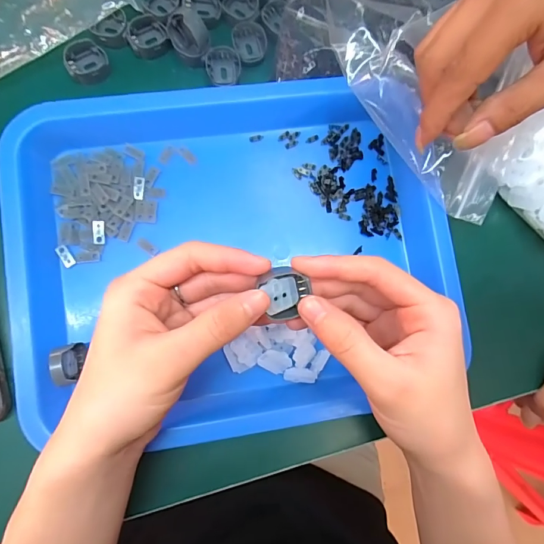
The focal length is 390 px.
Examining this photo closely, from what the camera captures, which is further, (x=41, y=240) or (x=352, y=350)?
(x=41, y=240)

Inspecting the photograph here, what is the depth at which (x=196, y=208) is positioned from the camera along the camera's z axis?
0.931 ft

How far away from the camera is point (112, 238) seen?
0.272 m

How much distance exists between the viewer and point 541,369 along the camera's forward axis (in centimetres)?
28.8

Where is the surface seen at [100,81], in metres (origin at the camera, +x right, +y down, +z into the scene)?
(-0.127, -0.141, 0.292)

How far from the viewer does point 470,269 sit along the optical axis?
0.297 m

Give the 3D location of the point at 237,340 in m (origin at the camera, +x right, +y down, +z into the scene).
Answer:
(-0.023, 0.046, 0.265)

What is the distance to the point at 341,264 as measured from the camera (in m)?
0.205

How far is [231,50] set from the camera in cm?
29.3

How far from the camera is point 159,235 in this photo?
27.7cm

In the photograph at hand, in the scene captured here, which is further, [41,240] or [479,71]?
[41,240]

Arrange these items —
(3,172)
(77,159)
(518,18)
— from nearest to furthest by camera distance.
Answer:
(518,18) < (3,172) < (77,159)

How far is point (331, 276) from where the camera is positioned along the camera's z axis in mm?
204

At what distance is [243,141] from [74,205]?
127 millimetres

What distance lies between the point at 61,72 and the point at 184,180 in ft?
0.389

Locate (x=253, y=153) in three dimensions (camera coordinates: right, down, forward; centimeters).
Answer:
(-1.3, -8.7, 29.0)

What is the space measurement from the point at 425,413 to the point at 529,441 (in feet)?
2.535

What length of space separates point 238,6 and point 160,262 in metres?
0.228

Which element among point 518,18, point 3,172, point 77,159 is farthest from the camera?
point 77,159

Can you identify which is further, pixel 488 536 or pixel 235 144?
pixel 235 144

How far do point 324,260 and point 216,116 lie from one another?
152mm

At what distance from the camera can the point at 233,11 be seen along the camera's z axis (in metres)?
0.304

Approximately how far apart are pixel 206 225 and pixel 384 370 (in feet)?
0.533
